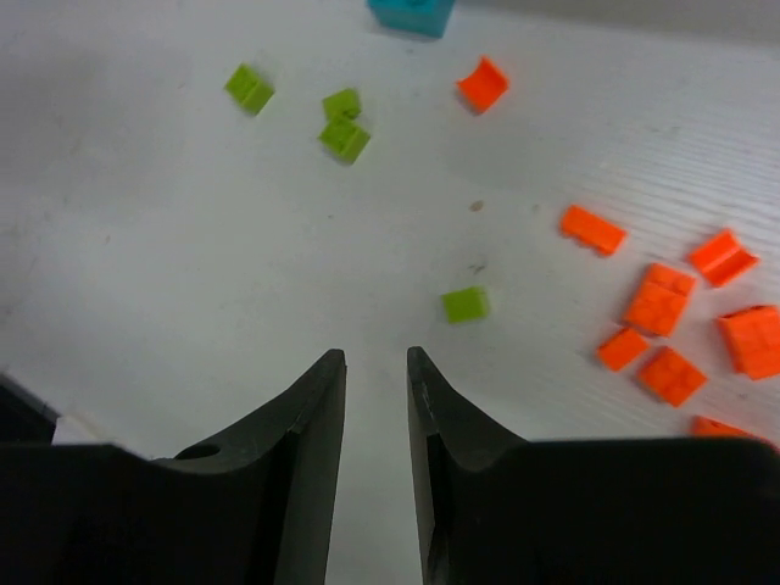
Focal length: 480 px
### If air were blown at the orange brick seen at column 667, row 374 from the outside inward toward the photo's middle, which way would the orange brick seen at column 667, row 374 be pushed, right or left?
Left

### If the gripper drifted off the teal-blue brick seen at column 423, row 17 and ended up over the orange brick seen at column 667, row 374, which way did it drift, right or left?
Right

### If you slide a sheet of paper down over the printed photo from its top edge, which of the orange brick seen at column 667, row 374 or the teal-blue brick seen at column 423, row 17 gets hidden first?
The teal-blue brick

